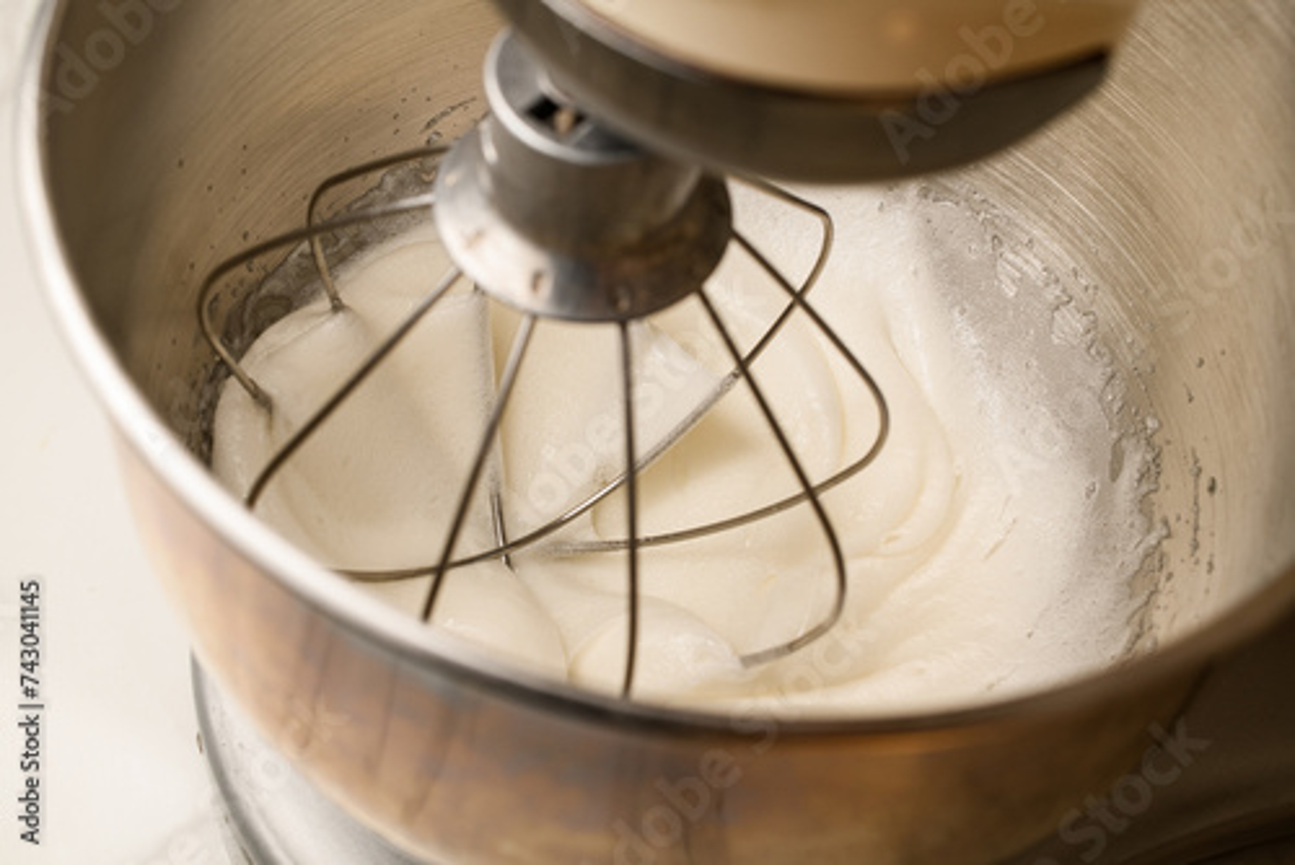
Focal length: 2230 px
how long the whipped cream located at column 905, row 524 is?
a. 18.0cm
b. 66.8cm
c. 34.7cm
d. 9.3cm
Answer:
a.
